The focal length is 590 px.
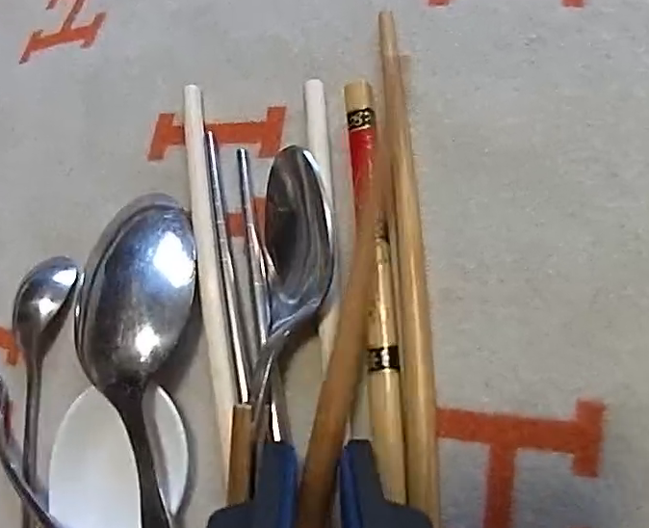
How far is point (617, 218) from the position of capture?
122 millimetres

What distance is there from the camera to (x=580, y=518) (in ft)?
0.351

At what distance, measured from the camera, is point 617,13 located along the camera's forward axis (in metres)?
0.134

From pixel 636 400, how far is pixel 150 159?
0.479 feet

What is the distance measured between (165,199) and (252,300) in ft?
0.141

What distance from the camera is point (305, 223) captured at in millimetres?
135

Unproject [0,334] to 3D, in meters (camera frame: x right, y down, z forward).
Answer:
(-0.108, 0.022, 0.175)

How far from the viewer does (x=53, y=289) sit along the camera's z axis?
0.167m

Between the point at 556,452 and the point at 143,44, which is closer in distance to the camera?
the point at 556,452

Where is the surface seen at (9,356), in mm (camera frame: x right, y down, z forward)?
(-103, 29, 171)

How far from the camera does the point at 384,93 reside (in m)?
0.148

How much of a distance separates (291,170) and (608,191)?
75 mm

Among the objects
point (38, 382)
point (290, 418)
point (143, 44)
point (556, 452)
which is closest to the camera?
point (556, 452)

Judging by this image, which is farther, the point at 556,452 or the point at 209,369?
the point at 209,369

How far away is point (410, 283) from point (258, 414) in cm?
4.5

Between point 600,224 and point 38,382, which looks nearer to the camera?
point 600,224

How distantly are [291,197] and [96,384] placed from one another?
0.069m

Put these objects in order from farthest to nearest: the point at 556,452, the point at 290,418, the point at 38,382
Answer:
the point at 38,382, the point at 290,418, the point at 556,452

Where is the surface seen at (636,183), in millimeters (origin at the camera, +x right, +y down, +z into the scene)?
(72, -20, 122)

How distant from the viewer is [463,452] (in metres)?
0.119

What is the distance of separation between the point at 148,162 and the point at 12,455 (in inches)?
3.99

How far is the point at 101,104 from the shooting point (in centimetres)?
18.6

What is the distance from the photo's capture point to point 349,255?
0.140 meters
